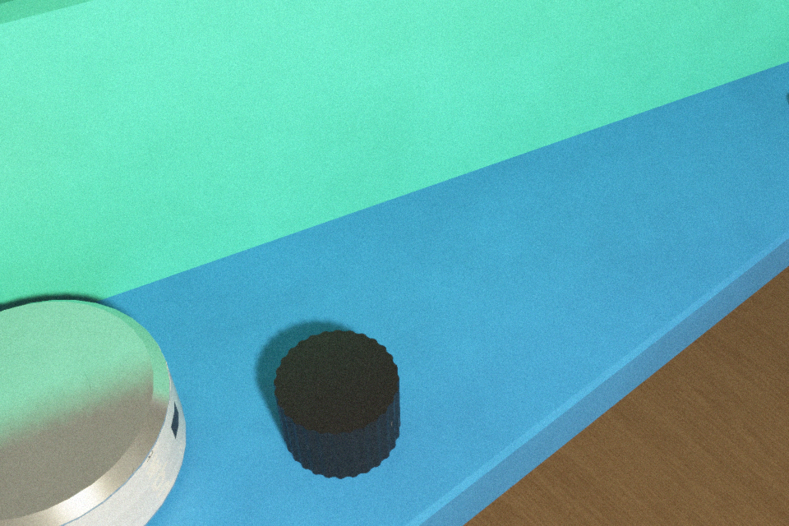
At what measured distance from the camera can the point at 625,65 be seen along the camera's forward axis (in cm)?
38.3

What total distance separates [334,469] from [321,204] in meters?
0.115

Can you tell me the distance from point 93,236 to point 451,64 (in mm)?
144

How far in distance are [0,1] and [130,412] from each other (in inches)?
11.94

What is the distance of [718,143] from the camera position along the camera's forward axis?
395mm

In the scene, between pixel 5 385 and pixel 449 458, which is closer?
pixel 5 385

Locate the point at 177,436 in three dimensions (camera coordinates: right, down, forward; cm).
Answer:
(-6.8, 5.4, 28.5)

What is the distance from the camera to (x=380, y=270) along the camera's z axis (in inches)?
13.80

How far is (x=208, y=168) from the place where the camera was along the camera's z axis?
12.70 inches

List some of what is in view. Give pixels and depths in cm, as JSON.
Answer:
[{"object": "cap", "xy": [339, 403], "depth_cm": 27.9}]

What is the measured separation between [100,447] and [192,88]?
4.61 inches

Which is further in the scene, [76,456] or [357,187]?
[357,187]

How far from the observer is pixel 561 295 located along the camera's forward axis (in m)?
0.341

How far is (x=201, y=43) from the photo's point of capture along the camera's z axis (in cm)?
28.7

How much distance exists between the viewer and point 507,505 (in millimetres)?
1212

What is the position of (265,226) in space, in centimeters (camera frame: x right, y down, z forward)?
(-5.0, -1.4, 35.5)

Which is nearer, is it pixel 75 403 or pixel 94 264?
pixel 75 403

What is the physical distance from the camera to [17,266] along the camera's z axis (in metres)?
0.315
